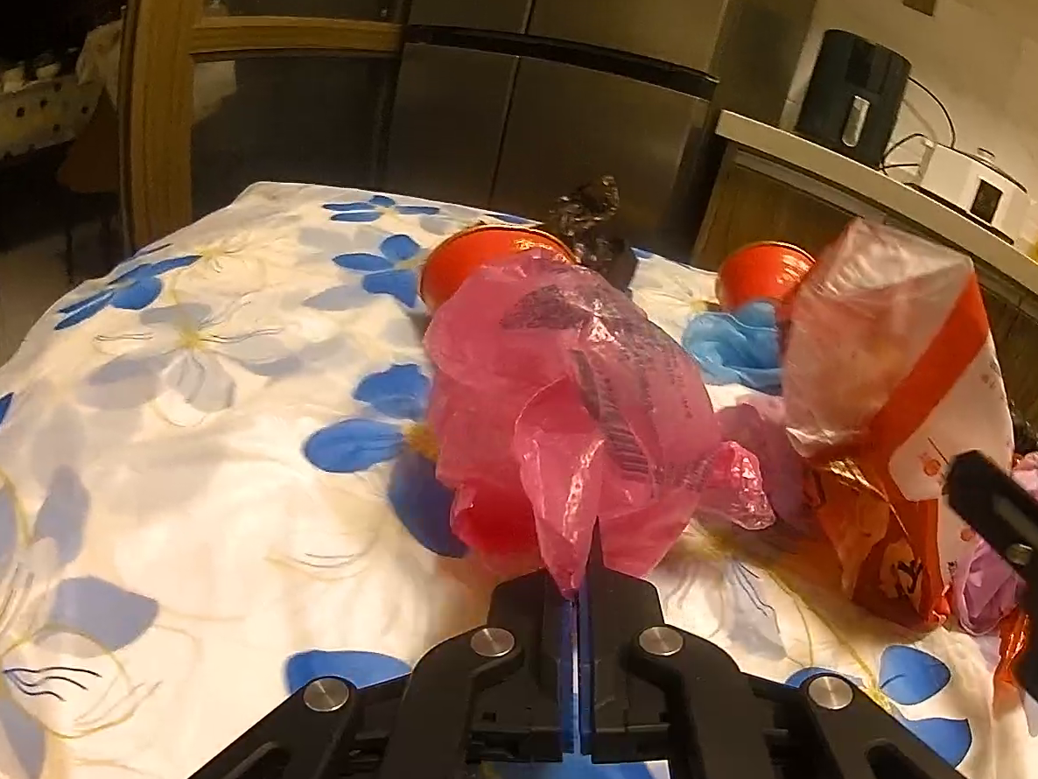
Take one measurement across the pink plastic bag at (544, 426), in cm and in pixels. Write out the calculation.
True size: about 6.7 cm
Edge pixels: (437, 460), (699, 377)
Size in pixels = sqrt((699 - 437)^2 + (460 - 377)^2) = 275 px
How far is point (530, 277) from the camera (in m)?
0.13
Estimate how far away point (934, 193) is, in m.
0.91
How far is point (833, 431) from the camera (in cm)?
17.3
